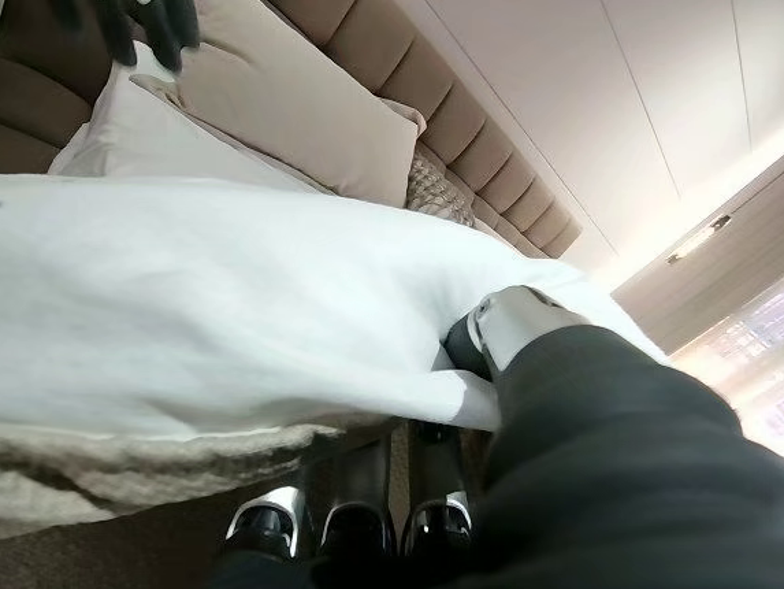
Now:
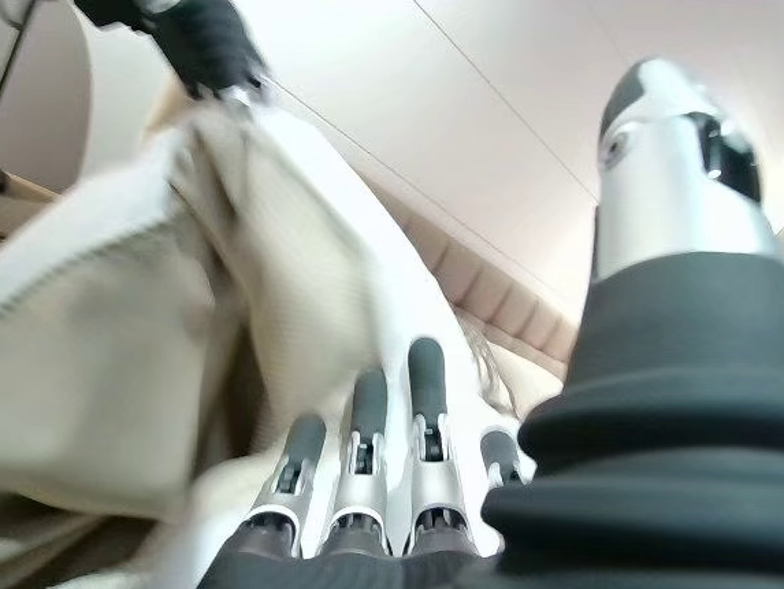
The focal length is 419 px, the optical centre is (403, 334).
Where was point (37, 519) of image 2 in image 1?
out of view
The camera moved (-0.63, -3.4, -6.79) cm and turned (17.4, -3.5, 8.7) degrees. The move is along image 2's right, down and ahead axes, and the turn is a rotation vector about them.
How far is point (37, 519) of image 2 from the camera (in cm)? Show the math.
In image 1: out of view, so can't triangulate
Depth ≈ 27.0 cm
